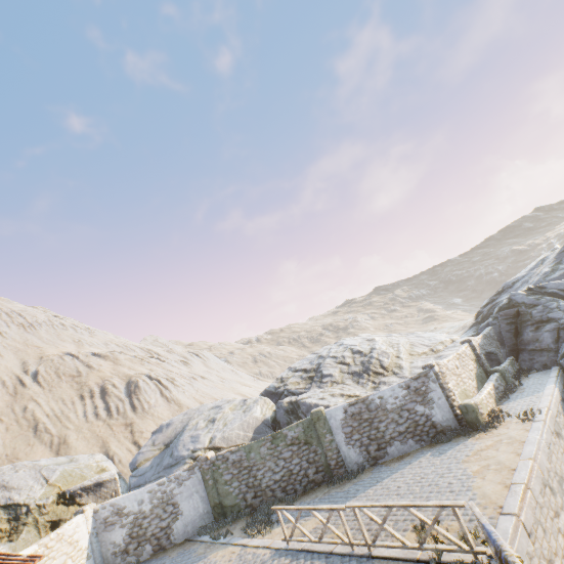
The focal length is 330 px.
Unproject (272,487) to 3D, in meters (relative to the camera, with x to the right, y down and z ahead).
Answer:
(-0.40, 10.00, 15.51)

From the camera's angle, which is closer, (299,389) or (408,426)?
(408,426)

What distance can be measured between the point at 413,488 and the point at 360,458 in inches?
164

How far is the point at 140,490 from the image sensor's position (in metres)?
16.3

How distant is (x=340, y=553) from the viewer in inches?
354

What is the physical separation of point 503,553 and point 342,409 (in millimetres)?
10784

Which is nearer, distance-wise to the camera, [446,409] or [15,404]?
[446,409]

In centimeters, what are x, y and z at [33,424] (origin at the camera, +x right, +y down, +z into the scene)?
(-2851, 1660, 3863)

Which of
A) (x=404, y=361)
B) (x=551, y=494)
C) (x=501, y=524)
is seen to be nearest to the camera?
(x=501, y=524)

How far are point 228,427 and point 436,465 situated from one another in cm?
1176

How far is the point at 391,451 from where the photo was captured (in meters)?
14.7

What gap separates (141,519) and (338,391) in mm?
12077

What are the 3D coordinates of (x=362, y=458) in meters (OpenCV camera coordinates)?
(3.82, 8.32, 14.91)

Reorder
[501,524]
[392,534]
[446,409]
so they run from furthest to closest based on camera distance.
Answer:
[446,409] → [392,534] → [501,524]

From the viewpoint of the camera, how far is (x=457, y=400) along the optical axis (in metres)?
14.7

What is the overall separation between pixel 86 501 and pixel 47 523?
167 cm

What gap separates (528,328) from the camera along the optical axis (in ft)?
65.0

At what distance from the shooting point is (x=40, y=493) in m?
16.9

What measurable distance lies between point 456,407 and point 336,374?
9869mm

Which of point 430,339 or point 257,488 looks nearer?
point 257,488

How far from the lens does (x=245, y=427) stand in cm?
1940

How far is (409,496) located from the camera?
10524mm

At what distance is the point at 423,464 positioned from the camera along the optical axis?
12.6m
